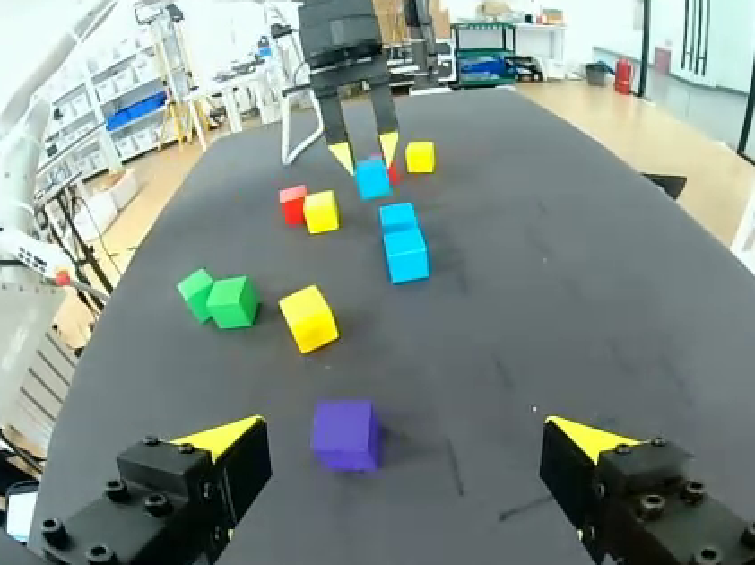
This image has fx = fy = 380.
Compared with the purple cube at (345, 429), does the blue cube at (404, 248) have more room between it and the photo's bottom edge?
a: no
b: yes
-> b: yes
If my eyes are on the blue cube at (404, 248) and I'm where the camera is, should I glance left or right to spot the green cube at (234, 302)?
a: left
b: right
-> a: left
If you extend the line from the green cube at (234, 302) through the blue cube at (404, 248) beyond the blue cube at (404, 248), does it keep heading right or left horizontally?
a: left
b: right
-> b: right
